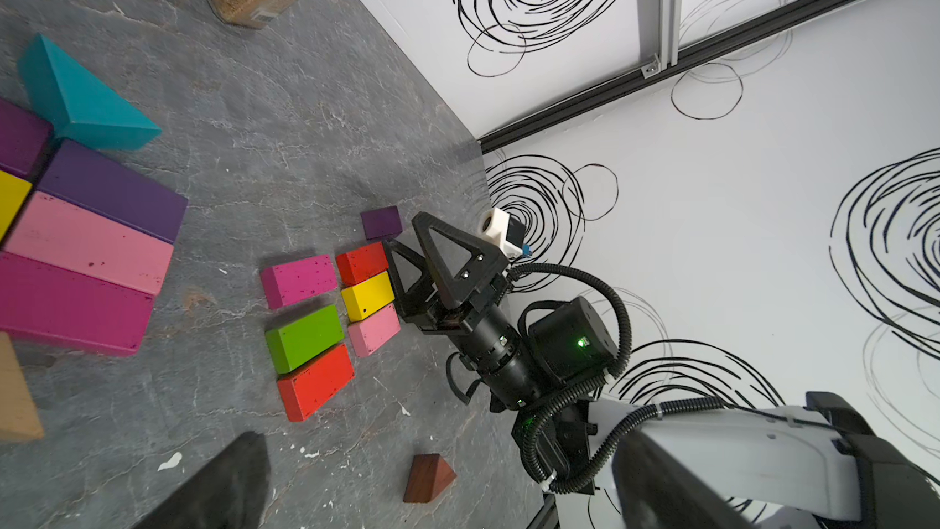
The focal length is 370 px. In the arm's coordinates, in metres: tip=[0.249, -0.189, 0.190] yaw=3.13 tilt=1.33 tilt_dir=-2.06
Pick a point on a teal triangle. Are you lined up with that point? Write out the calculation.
Teal triangle: at (77, 100)
Where the gripper would land if it went straight down: (87, 467)
Offset right in the picture: about -0.075 m
Offset up in the picture: about 0.138 m
Picture right, in the arm's axes = (cos(yaw), sin(yaw)) = (cos(3.13), sin(3.13)) = (-1.000, 0.012)
Picture up, in the arm's axes = (-sin(yaw), cos(yaw)) = (-0.012, -1.000)
Move = offset right * picture right + offset up * picture up = -0.075 * (-1.000, 0.012) + 0.138 * (-0.012, -1.000) = (0.073, -0.139) m
Goal = tip + move = (0.249, -0.189) + (0.073, -0.139) = (0.322, -0.328) m
Distance to move = sqrt(0.073^2 + (-0.139)^2) = 0.157 m
Lined up (within 0.02 m)? 0.157 >= 0.02, so no
